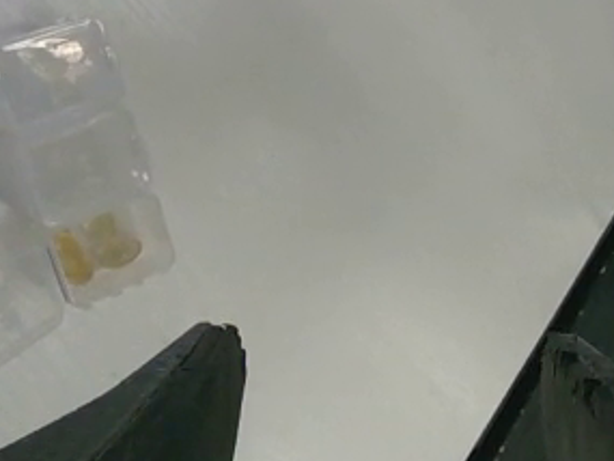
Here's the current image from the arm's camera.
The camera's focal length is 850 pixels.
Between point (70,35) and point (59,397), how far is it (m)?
0.120m.
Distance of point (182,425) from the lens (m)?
0.107m.
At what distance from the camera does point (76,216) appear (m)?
0.287m.
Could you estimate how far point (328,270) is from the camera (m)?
0.359m.
